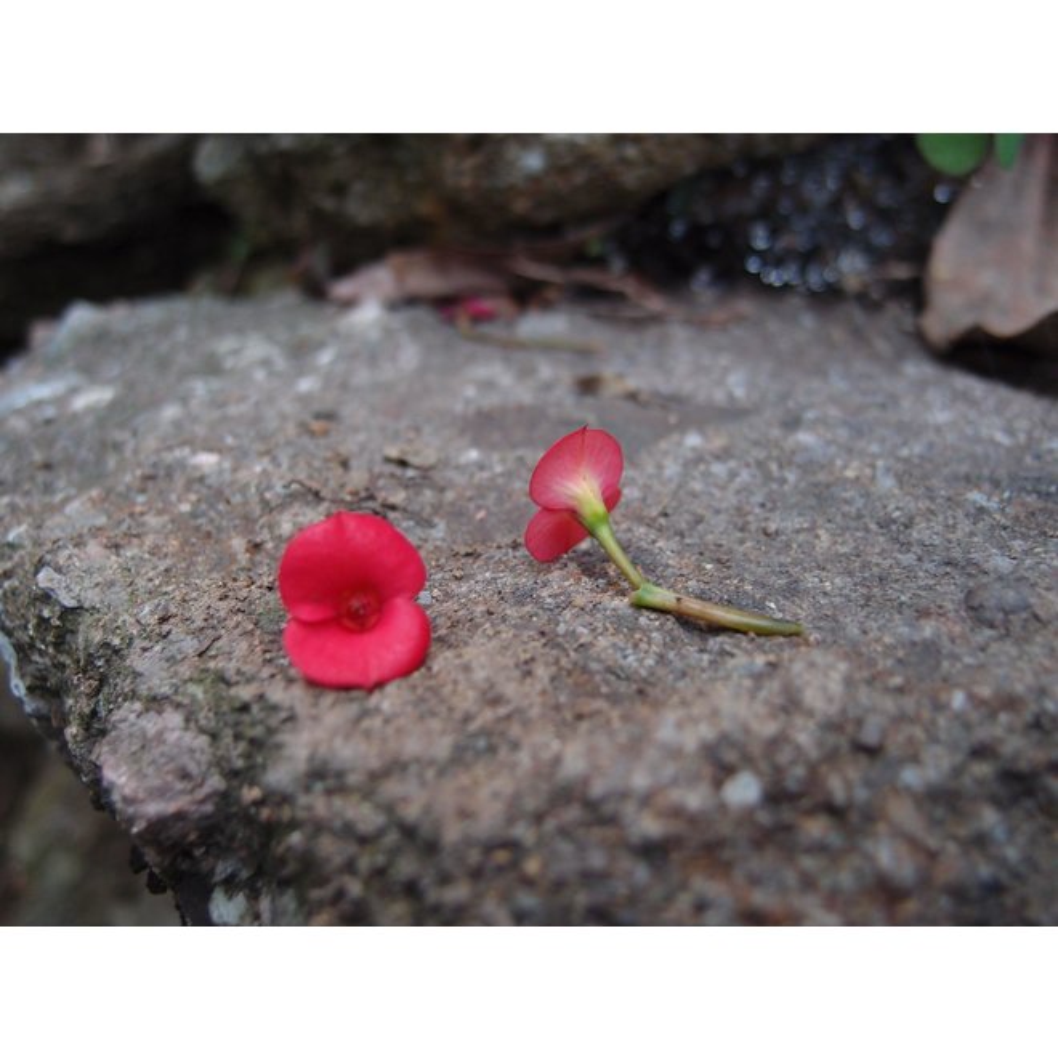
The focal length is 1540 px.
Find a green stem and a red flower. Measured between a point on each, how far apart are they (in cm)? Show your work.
Green stem: pixel (710, 611), depth: about 13.0 cm
Red flower: pixel (353, 601), depth: about 13.0 cm
Offset in the image plane: about 3.0 cm
Depth offset = 13.0 - 13.0 = 0.0 cm
Distance = sqrt(offset in the image plane^2 + depth offset^2) = sqrt(3.0^2 + 0.0^2) = 3.0 cm
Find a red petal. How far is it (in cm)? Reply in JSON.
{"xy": [359, 648], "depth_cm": 12.8}
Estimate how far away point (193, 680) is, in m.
0.131
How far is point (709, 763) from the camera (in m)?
0.116
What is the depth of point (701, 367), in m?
0.189
